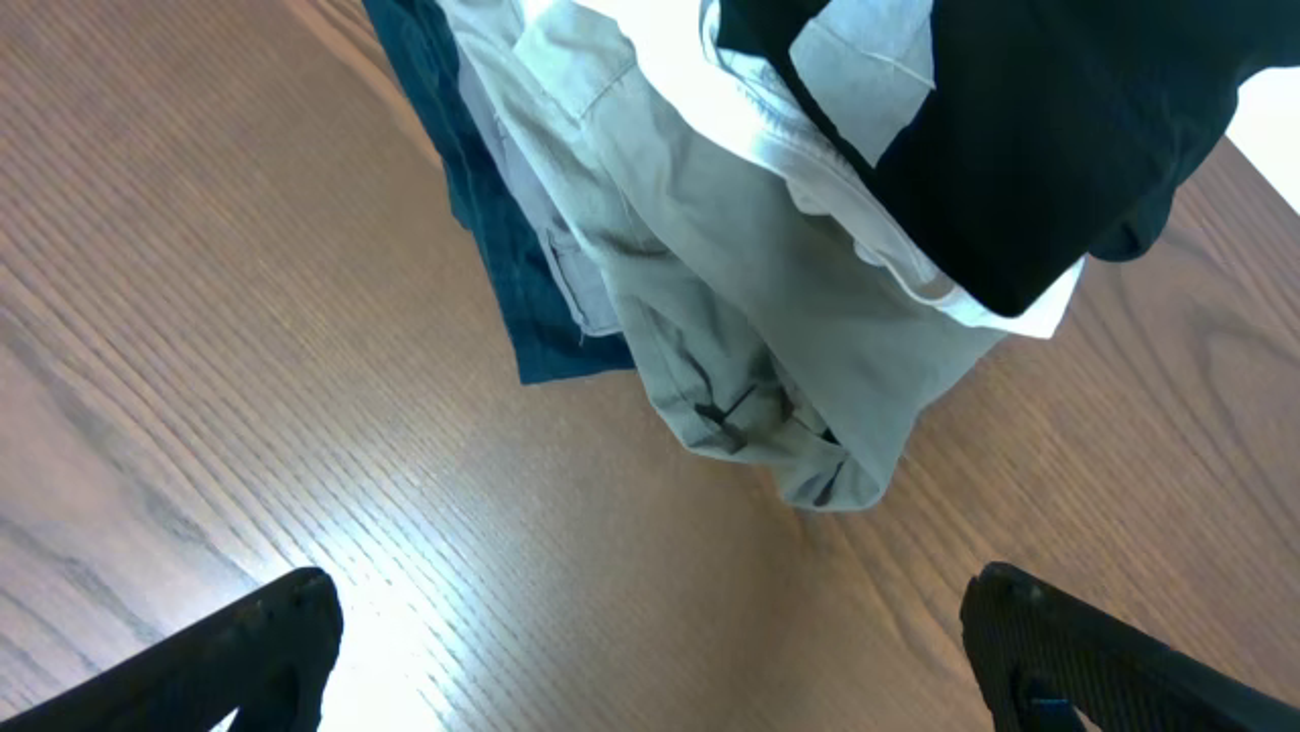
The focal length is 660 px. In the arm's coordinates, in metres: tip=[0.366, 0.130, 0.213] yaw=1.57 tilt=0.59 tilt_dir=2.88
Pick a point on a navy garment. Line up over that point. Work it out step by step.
Navy garment: pixel (557, 354)
Where the gripper would land: (571, 488)
Offset right in the image ≈ -0.008 m
Offset up in the image ≈ 0.062 m
Image right, in the arm's axes = (cos(yaw), sin(yaw)) = (cos(1.57), sin(1.57)) = (0.001, 1.000)
Image up, in the arm's axes = (-sin(yaw), cos(yaw)) = (-1.000, 0.001)
Move = offset right × image right + offset up × image up = -0.008 × (0.001, 1.000) + 0.062 × (-1.000, 0.001) = (-0.062, -0.008) m
Goal = tip + move = (0.366, 0.130) + (-0.062, -0.008) = (0.304, 0.122) m
Distance to move = √((-0.062)² + (-0.008)²) = 0.063 m
Lined up before the move (within 0.02 m)? 0.063 ≥ 0.02, so no
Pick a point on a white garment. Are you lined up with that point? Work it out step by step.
White garment: pixel (724, 90)
Where the gripper would land: (571, 488)
Offset right in the image ≈ 0.045 m
Offset up in the image ≈ 0.145 m
Image right, in the arm's axes = (cos(yaw), sin(yaw)) = (cos(1.57), sin(1.57)) = (0.001, 1.000)
Image up, in the arm's axes = (-sin(yaw), cos(yaw)) = (-1.000, 0.001)
Move = offset right × image right + offset up × image up = 0.045 × (0.001, 1.000) + 0.145 × (-1.000, 0.001) = (-0.145, 0.045) m
Goal = tip + move = (0.366, 0.130) + (-0.145, 0.045) = (0.221, 0.175) m
Distance to move = √((-0.145)² + 0.045²) = 0.152 m
Lined up (within 0.02 m)? 0.152 ≥ 0.02, so no
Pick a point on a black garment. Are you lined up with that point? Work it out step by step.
Black garment: pixel (1067, 125)
Where the gripper would land: (571, 488)
Offset right in the image ≈ 0.153 m
Offset up in the image ≈ 0.128 m
Image right, in the arm's axes = (cos(yaw), sin(yaw)) = (cos(1.57), sin(1.57)) = (0.001, 1.000)
Image up, in the arm's axes = (-sin(yaw), cos(yaw)) = (-1.000, 0.001)
Move = offset right × image right + offset up × image up = 0.153 × (0.001, 1.000) + 0.128 × (-1.000, 0.001) = (-0.128, 0.153) m
Goal = tip + move = (0.366, 0.130) + (-0.128, 0.153) = (0.238, 0.283) m
Distance to move = √((-0.128)² + 0.153²) = 0.199 m
Lined up (within 0.02 m)? 0.199 ≥ 0.02, so no
